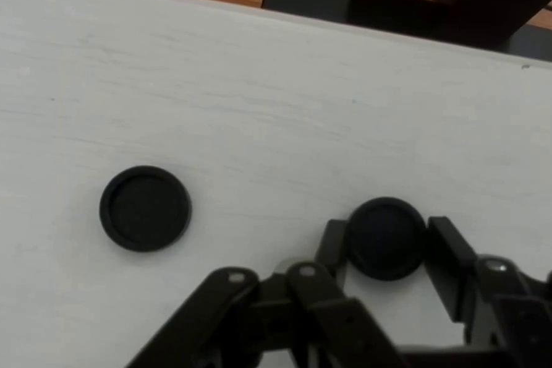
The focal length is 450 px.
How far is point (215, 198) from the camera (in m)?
0.17
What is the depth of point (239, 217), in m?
0.17
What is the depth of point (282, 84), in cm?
17.5
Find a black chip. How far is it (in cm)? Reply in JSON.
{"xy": [144, 202], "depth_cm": 16.2}
